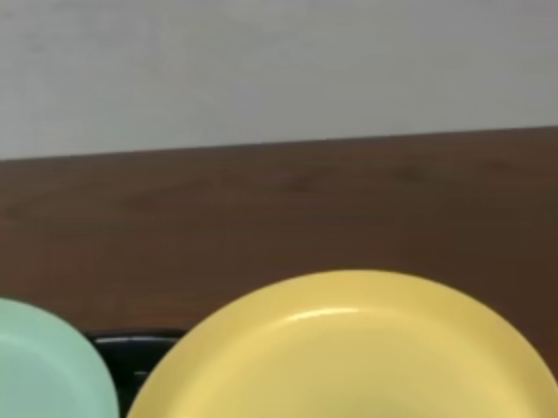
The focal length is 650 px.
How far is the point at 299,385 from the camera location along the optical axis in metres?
0.302

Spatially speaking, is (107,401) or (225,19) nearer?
(107,401)

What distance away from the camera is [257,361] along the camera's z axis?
1.038ft

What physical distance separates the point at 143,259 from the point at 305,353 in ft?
0.596

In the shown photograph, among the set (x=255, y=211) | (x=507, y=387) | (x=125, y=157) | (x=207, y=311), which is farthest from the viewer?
(x=125, y=157)

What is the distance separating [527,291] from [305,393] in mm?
178

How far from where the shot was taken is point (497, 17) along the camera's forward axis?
0.581 metres

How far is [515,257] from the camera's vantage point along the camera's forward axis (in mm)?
437

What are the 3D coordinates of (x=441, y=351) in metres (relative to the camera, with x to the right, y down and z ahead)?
(0.074, 0.065, 0.300)

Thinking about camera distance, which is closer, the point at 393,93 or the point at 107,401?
the point at 107,401

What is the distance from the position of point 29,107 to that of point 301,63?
0.829 feet

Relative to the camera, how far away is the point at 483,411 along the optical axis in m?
0.272

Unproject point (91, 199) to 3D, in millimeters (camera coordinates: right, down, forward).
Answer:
(-159, -8, 544)

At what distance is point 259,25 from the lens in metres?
0.570

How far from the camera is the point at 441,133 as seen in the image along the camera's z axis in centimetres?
62.8

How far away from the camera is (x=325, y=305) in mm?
332

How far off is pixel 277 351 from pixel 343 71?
343 millimetres

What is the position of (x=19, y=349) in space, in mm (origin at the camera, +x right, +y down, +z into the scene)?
(-136, 73, 332)

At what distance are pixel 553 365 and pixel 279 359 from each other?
148 mm

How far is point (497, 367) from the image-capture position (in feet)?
0.926

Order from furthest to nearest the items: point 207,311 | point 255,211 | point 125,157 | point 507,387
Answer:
1. point 125,157
2. point 255,211
3. point 207,311
4. point 507,387

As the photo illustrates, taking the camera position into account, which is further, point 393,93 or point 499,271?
point 393,93

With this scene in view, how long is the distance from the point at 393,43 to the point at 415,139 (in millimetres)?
91
